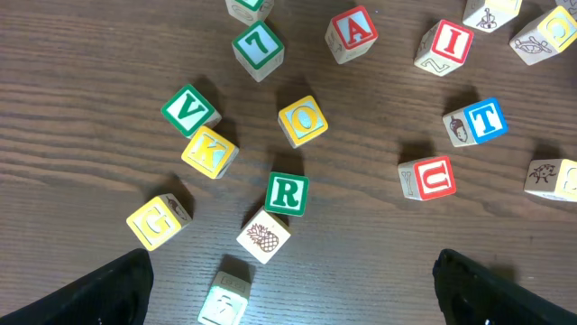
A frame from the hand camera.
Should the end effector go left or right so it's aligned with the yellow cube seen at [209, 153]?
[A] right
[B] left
B
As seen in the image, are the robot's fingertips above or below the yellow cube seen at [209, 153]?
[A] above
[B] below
B
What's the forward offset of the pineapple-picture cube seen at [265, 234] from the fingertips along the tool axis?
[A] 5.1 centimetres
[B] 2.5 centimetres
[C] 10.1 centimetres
C
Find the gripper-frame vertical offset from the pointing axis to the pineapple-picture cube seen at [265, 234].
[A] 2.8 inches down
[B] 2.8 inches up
A
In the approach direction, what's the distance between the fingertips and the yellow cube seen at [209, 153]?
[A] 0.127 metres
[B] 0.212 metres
A
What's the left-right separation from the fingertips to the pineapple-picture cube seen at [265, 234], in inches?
0.7 inches to the left.
